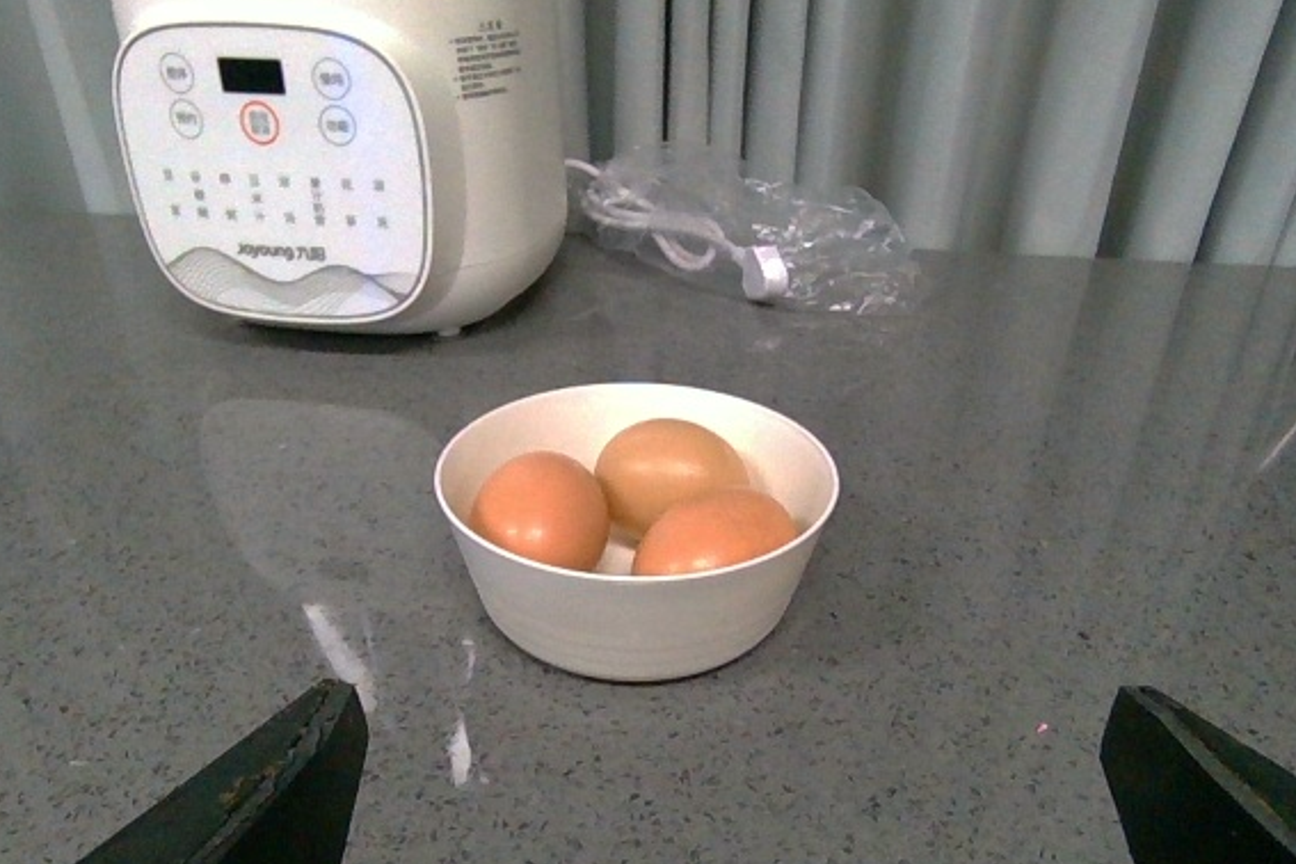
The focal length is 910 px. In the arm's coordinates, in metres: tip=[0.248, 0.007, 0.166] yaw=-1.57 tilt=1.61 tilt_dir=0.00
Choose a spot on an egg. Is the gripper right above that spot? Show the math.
Egg: at (538, 506)
Going straight down, the gripper lands: below the image
Error right in the image ≈ -0.040 m
Error up in the image ≈ 0.156 m
Image right, in the arm's axes = (cos(yaw), sin(yaw)) = (cos(-1.57), sin(-1.57)) = (0.001, -1.000)
Image up, in the arm's axes = (-sin(yaw), cos(yaw)) = (1.000, 0.001)
Move = error right · image right + error up · image up = -0.040 · (0.001, -1.000) + 0.156 · (1.000, 0.001) = (0.156, 0.040) m
Goal = tip + move = (0.248, 0.007) + (0.156, 0.040) = (0.404, 0.047) m
Length of the move = √(0.156² + 0.040²) = 0.161 m
Lined up (within 0.02 m)? 0.161 ≥ 0.02, so no
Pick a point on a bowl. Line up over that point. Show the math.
Bowl: at (604, 625)
Going straight down, the gripper lands: below the image
Error right in the image ≈ -0.020 m
Error up in the image ≈ 0.116 m
Image right, in the arm's axes = (cos(yaw), sin(yaw)) = (cos(-1.57), sin(-1.57)) = (0.001, -1.000)
Image up, in the arm's axes = (-sin(yaw), cos(yaw)) = (1.000, 0.001)
Move = error right · image right + error up · image up = -0.020 · (0.001, -1.000) + 0.116 · (1.000, 0.001) = (0.116, 0.020) m
Goal = tip + move = (0.248, 0.007) + (0.116, 0.020) = (0.364, 0.027) m
Length of the move = √(0.116² + 0.020²) = 0.118 m
Lined up already (within 0.02 m)? 0.118 ≥ 0.02, so no
